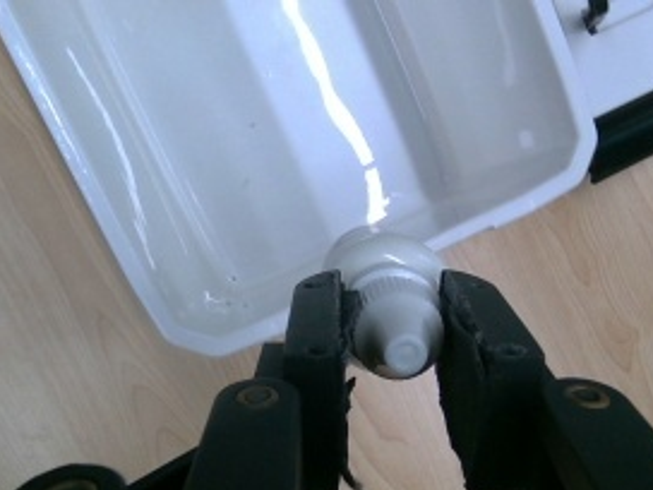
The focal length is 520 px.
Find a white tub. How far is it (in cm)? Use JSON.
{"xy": [238, 133], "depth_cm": 29.7}
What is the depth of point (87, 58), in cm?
28.1
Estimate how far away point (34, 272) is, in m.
0.289
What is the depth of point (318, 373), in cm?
7.7
